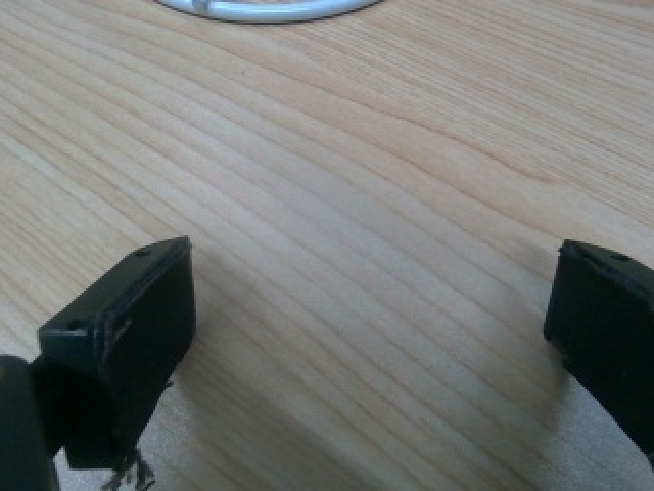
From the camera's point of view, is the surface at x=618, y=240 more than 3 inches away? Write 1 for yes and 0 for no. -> 1
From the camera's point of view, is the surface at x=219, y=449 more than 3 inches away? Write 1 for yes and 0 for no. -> 1
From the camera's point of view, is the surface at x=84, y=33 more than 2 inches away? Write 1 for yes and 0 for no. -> 1
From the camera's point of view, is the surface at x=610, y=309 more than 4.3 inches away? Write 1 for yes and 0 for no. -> 0
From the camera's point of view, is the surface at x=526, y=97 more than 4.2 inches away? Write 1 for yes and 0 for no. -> 1
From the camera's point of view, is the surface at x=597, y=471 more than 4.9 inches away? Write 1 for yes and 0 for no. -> 0
